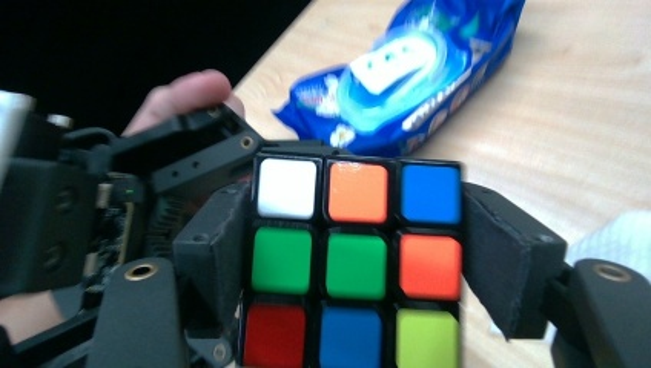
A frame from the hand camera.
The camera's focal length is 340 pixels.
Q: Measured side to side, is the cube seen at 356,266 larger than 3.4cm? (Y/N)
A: N.
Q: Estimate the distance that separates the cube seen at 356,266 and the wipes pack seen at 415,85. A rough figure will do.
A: 21cm.
